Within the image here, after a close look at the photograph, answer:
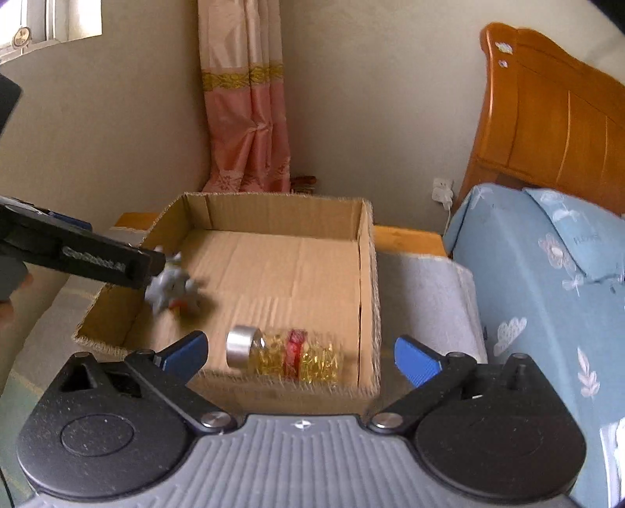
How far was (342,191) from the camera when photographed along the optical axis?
119.7 centimetres

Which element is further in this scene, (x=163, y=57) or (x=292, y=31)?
(x=292, y=31)

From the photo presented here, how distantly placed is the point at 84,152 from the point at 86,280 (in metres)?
0.25

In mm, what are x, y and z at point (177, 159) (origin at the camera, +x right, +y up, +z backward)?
(-347, 303, -715)

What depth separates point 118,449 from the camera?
0.04 meters

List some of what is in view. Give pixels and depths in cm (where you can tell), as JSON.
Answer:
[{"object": "wooden headboard", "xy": [547, 117]}, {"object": "capsule bottle", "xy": [285, 354], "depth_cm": 21.7}, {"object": "charger", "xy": [443, 192], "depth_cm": 108.1}, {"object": "blue sheet", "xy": [547, 293], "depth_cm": 47.9}, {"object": "open cardboard box", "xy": [367, 274], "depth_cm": 27.6}]

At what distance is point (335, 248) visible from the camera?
37.8 centimetres

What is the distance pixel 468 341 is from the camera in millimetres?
286

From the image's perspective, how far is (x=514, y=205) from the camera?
735 millimetres

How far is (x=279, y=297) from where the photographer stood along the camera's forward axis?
1.028 ft

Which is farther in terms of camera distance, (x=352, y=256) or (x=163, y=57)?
(x=163, y=57)

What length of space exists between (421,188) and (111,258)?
3.981ft

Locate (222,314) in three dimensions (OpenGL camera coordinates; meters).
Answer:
(-0.082, -0.048, -0.293)

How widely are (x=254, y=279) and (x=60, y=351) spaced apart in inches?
10.64

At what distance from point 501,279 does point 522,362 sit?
71.4cm

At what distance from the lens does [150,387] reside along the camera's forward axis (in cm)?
6.7

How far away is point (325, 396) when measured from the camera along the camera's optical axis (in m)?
0.17

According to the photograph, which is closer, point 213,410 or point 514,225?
point 213,410
